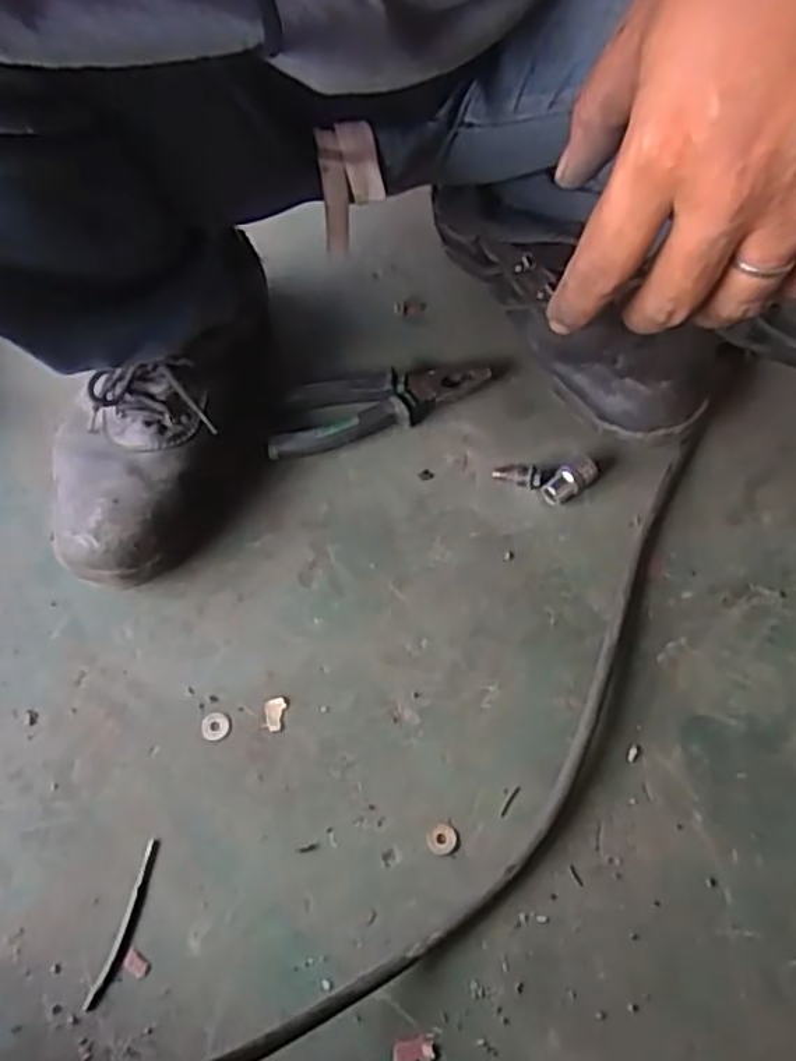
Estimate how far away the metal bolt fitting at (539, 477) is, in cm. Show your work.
Edges: (492, 478), (598, 466)
Physical span parallel to the image plane ≈ 7.7 cm
Span in the image = sqrt((598 - 492)^2 + (478 - 466)^2) = 107 px
Focal length ≈ 830 px
Distance from the camera = focal length * physical span / span in the image = 830 * 7.7 / 107 = 59.7 cm
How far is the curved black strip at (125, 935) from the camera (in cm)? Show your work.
Edges: (158, 840), (89, 1012)
Physical span parallel to the image plane ≈ 10.8 cm
Span in the image = sqrt((158 - 89)^2 + (1012 - 840)^2) = 185 px
Distance from the camera = focal length * physical span / span in the image = 830 * 10.8 / 185 = 48.5 cm
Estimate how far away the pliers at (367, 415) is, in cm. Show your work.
Edges: (272, 434), (493, 378)
Physical span parallel to the image plane ≈ 17.5 cm
Span in the image = sqrt((493 - 272)^2 + (434 - 378)^2) = 228 px
Distance from the camera = focal length * physical span / span in the image = 830 * 17.5 / 228 = 63.7 cm
